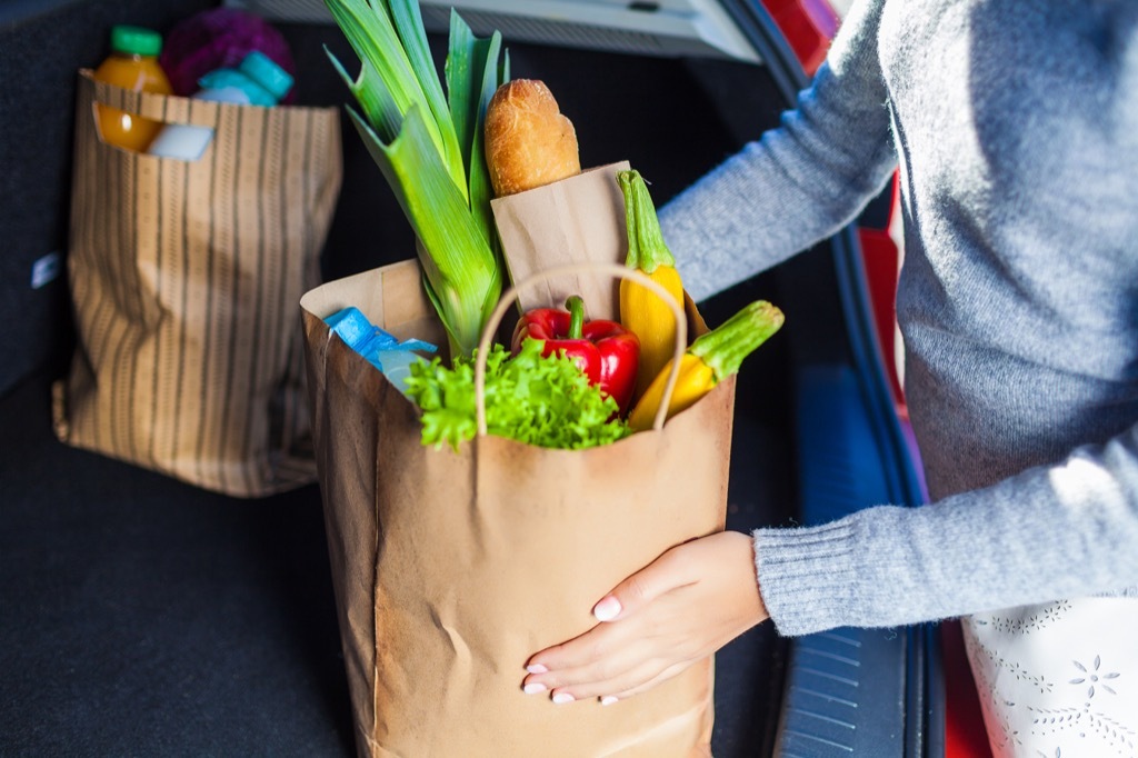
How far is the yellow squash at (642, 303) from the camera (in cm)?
70.2
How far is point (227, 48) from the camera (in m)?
1.200
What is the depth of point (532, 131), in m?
0.736
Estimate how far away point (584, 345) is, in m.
0.685
